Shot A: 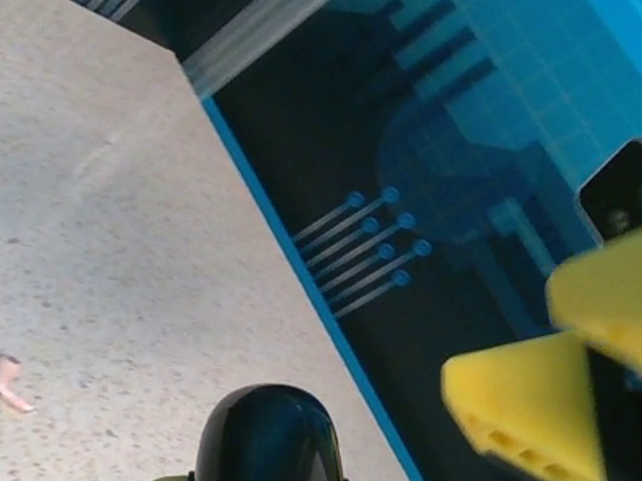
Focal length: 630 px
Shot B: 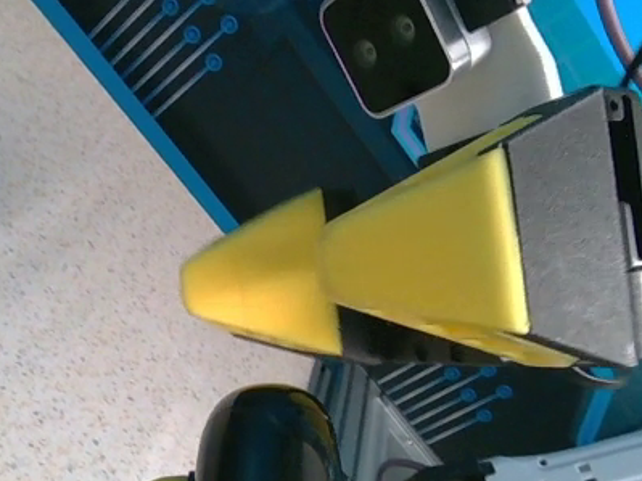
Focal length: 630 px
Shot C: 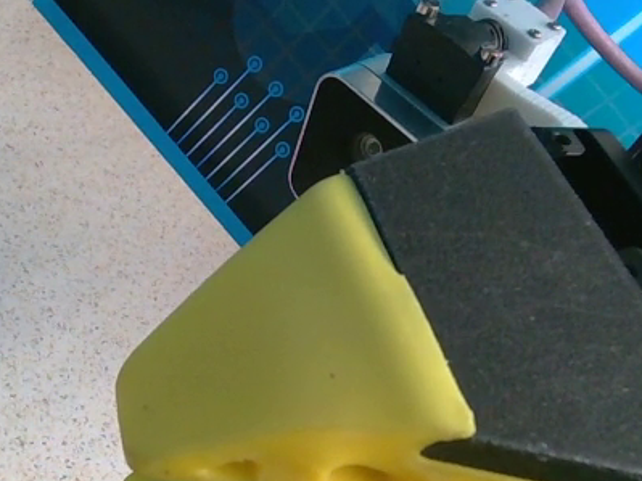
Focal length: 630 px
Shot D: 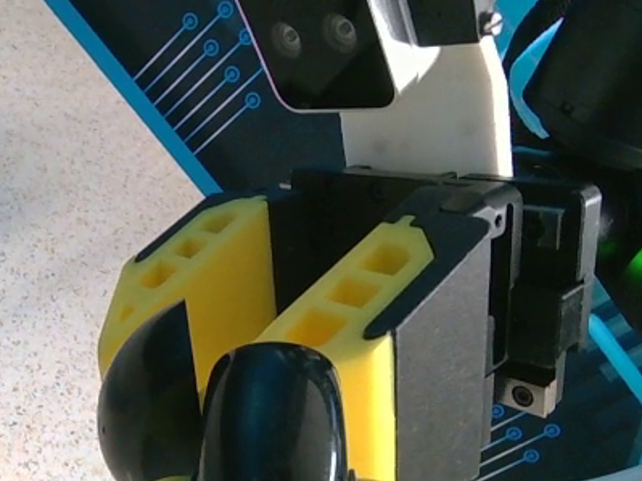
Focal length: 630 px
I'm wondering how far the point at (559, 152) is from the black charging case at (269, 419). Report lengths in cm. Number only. 17.0
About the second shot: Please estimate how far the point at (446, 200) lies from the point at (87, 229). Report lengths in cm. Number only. 42.7
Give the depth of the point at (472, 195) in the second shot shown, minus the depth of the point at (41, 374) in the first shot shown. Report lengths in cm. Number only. -20.4
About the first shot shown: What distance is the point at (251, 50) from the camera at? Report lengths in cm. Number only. 81.6
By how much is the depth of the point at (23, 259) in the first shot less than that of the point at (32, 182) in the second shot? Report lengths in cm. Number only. 10.6
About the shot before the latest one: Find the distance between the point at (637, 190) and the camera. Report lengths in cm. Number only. 9.7
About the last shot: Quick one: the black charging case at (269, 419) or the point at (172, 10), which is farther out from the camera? point at (172, 10)
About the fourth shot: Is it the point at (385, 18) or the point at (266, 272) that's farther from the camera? point at (266, 272)
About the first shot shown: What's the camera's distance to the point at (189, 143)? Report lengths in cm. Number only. 66.9
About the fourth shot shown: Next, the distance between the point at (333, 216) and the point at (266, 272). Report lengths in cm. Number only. 2.6
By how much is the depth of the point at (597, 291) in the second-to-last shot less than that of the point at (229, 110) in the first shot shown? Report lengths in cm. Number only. 77.0
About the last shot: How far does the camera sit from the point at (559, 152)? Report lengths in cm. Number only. 21.5
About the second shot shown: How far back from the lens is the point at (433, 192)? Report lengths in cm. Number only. 12.0
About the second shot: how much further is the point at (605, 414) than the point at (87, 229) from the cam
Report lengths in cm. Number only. 24.9
